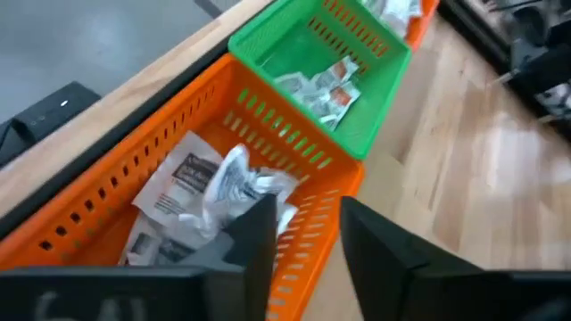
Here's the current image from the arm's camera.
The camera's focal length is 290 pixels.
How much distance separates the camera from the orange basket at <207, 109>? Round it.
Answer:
0.18 m.
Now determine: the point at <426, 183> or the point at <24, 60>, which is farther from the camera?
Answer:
The point at <24, 60>.
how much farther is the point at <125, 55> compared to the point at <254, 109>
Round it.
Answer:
0.90 m.
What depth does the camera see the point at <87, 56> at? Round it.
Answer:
1.02 m.
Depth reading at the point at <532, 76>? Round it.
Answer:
0.47 m.
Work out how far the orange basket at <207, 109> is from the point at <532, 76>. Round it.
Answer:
0.55 m.
